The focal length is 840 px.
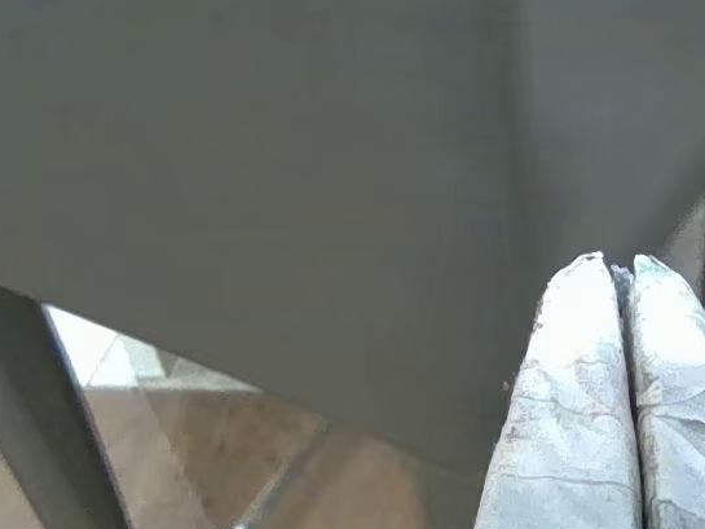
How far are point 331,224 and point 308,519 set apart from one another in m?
0.743

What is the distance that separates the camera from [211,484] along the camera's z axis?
3.302 feet

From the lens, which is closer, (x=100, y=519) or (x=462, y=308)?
(x=462, y=308)

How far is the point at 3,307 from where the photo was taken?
1.698ft

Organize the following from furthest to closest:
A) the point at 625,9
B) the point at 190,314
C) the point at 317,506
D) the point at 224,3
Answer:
the point at 317,506, the point at 625,9, the point at 190,314, the point at 224,3

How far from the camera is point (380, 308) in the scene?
285mm

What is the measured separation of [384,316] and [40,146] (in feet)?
0.463

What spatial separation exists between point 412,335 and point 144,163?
10.6 centimetres

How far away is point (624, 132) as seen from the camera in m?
0.422

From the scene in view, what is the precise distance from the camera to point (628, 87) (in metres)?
0.459

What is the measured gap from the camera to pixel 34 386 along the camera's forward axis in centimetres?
55.3

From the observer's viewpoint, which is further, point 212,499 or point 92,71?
point 212,499

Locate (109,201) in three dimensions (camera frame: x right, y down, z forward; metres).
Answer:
(-0.085, -0.022, 0.332)

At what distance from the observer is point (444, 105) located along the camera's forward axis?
0.220m

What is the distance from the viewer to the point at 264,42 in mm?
238

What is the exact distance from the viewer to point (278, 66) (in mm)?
241

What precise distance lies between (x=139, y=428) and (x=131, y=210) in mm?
818

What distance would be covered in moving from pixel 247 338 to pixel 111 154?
0.269 feet

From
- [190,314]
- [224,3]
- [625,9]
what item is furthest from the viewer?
[625,9]

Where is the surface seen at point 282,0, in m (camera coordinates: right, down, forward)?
(-0.016, -0.066, 0.226)

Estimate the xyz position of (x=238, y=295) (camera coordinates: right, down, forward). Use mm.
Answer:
(-40, 12, 325)

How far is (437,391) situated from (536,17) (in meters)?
0.337
